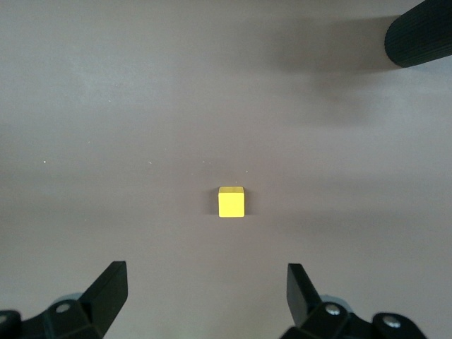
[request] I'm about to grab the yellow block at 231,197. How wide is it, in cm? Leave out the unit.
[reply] 4.9
